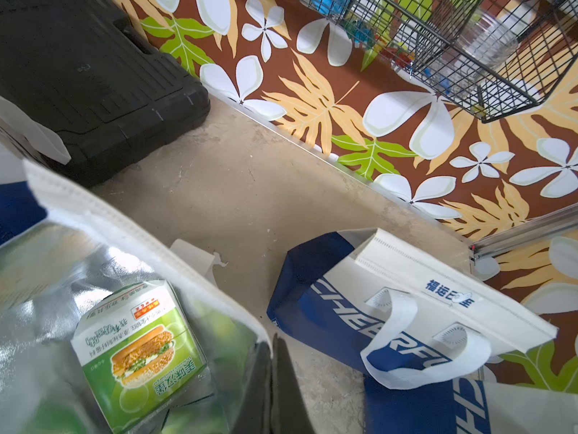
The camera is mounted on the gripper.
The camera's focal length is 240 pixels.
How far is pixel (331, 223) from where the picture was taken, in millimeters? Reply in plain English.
The distance between the lens and pixel (331, 223) is 527 millimeters.

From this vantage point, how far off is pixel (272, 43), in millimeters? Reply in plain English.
The distance between the camera and pixel (272, 43) comes out to 479 millimeters.

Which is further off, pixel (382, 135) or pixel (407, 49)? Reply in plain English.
Checking pixel (382, 135) against pixel (407, 49), the farther from the camera turns out to be pixel (382, 135).

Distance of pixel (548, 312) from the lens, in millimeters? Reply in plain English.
The estimated depth of pixel (548, 312) from the camera is 524 millimeters.

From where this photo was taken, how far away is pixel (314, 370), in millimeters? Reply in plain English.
The camera is separated from pixel (314, 370) by 390 millimeters.

